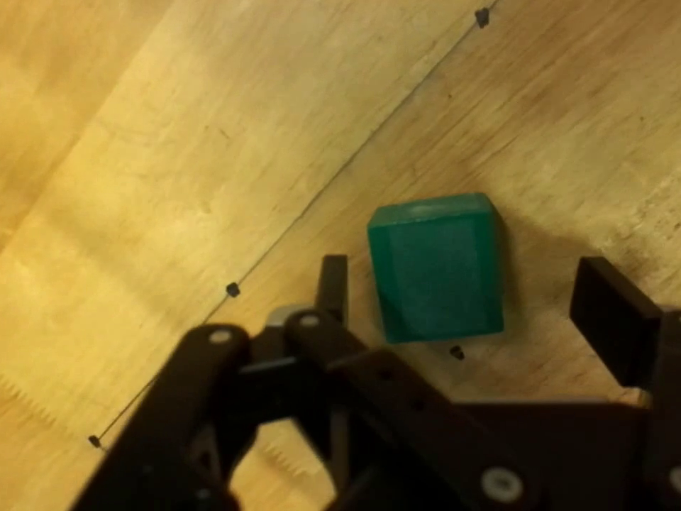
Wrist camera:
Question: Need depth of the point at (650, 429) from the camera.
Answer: 7.4 cm.

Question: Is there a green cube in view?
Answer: Yes.

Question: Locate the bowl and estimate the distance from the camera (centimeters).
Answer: No bowl visible.

